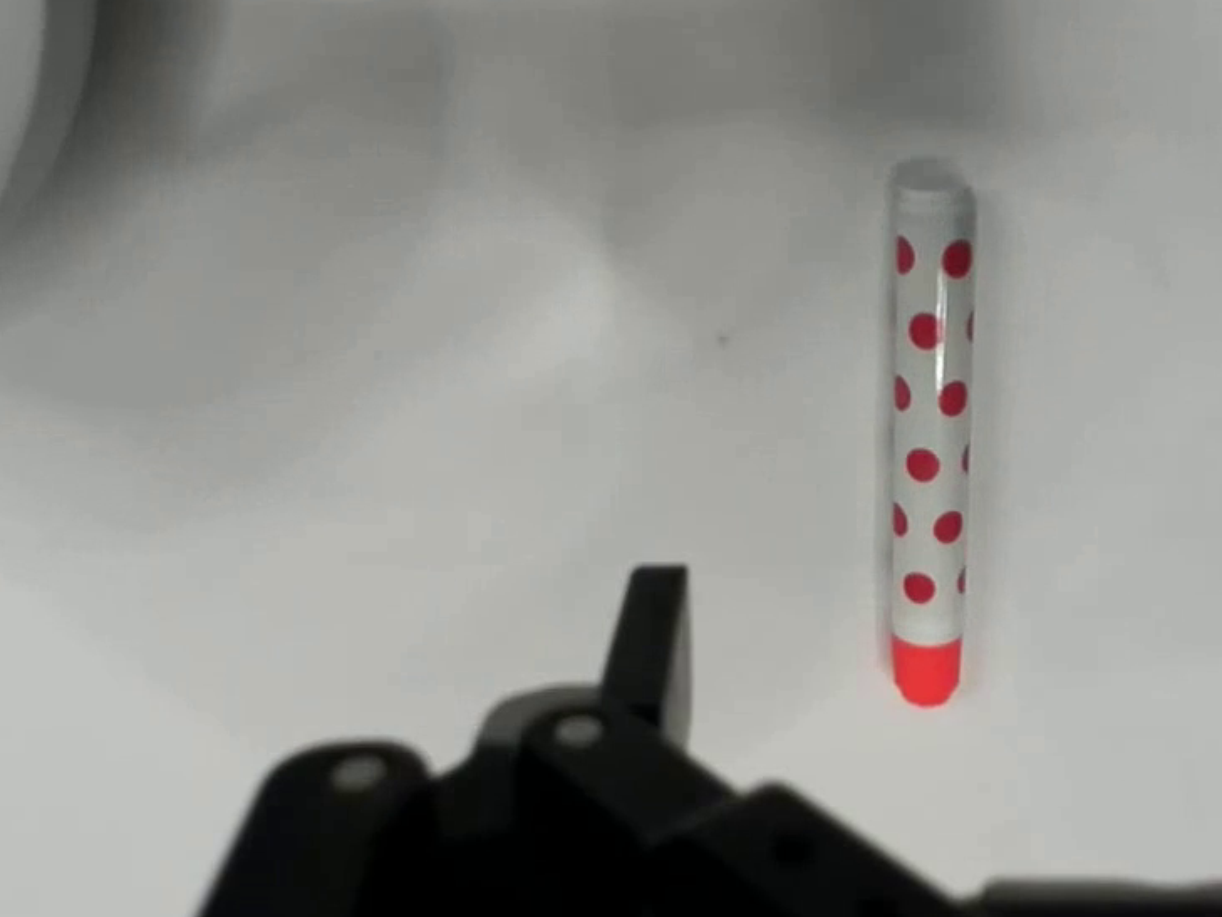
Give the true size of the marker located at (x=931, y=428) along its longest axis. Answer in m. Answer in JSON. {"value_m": 0.134}
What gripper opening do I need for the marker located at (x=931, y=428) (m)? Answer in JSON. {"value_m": 0.019}
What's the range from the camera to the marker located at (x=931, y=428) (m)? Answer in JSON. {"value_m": 0.281}
